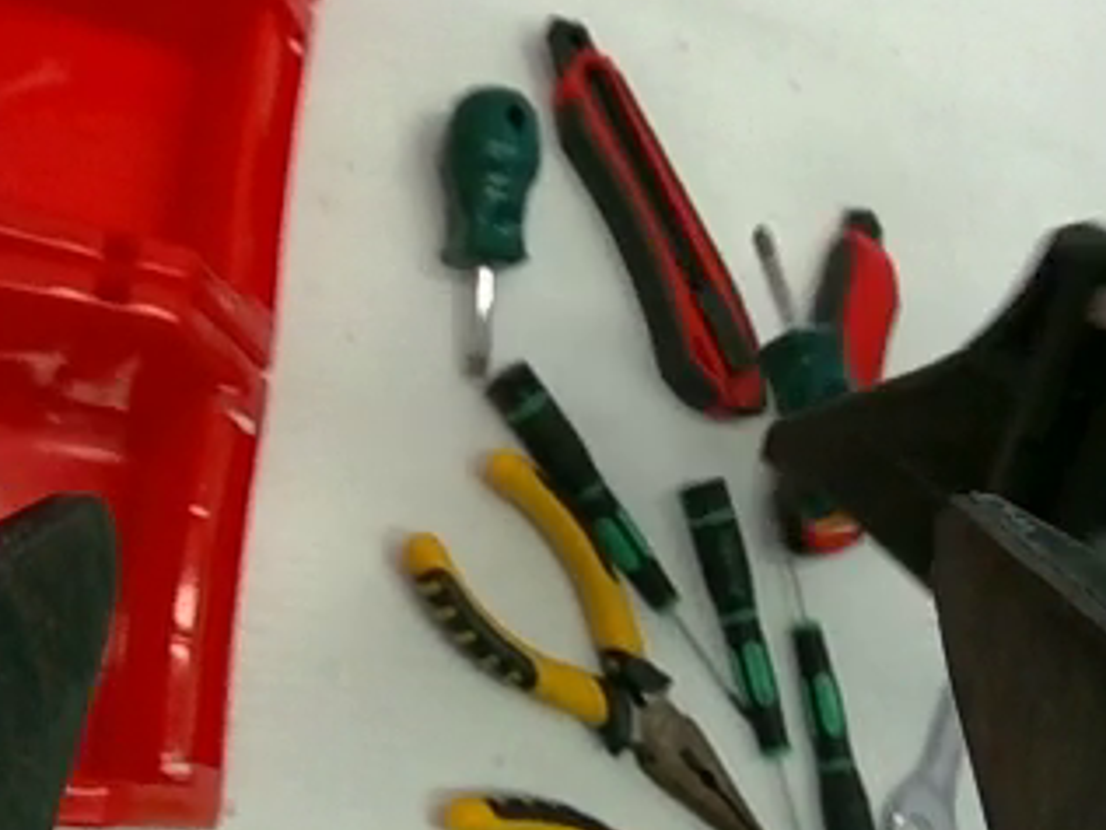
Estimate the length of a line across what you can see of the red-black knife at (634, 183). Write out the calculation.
Real size ≈ 15.7 cm
Opposite edges: (561, 17), (737, 418)
Size in pixels = √((737 - 561)² + (418 - 17)²) = 438 px
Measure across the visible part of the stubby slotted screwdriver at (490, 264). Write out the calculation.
Real size ≈ 9.1 cm
Opposite edges: (490, 89), (490, 369)
Size in pixels = 369 - 89 = 280 px
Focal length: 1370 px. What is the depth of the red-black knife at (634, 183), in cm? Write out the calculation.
Distance from the camera = focal length · real size / size in pixels = 1370 · 15.7 / 438 = 49.1 cm
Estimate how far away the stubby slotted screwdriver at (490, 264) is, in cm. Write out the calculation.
Distance from the camera = focal length · real size / size in pixels = 1370 · 9.1 / 280 = 44.5 cm
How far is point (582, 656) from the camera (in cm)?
43.8
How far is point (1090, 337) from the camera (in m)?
0.306
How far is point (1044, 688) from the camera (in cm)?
11.5
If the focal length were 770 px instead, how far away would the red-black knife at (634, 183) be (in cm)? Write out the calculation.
Distance from the camera = focal length · real size / size in pixels = 770 · 15.7 / 438 = 27.6 cm
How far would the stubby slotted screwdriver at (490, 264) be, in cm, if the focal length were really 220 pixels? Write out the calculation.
Distance from the camera = focal length · real size / size in pixels = 220 · 9.1 / 280 = 7.2 cm
